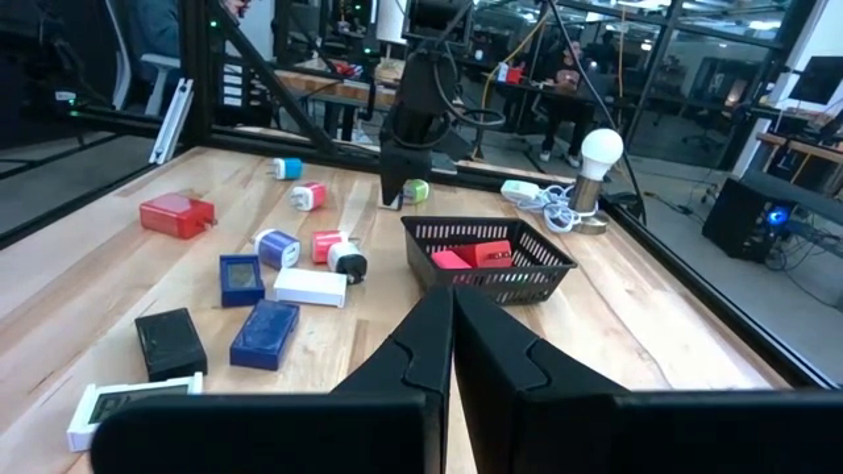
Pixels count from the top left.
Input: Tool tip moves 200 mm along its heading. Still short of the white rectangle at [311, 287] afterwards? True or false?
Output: true
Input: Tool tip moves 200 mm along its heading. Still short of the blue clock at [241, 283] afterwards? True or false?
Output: true
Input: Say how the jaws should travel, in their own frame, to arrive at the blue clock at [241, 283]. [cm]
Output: The fingertips will meet the blue clock at [241, 283] after a gripper-frame move of 16.6 cm to the left, 11.2 cm down and 23.7 cm forward.
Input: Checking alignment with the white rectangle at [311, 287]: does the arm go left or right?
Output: Left!
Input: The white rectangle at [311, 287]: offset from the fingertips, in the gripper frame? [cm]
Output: In the end effector's own frame, reaching the white rectangle at [311, 287] takes a move of 10.8 cm to the left, 11.9 cm down and 24.5 cm forward.
